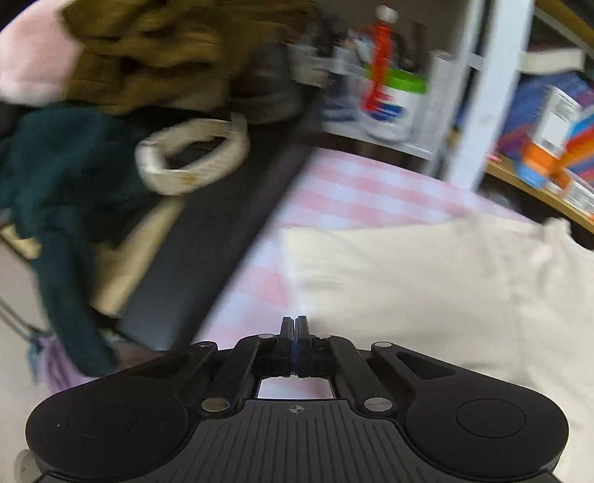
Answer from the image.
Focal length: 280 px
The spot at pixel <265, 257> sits 20.9 centimetres from the camera.
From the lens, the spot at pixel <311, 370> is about 9.9 centimetres away.
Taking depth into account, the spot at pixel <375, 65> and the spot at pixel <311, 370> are 32.3 centimetres apart.
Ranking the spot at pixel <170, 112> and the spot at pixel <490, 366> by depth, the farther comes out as the spot at pixel <170, 112>.
